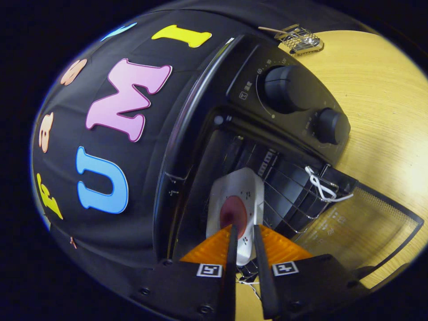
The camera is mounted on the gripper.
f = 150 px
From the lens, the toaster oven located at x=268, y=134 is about 9cm away.
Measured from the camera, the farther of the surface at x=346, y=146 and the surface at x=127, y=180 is the surface at x=127, y=180.
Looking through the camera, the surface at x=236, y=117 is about 8cm away.
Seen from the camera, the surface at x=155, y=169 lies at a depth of 57cm.
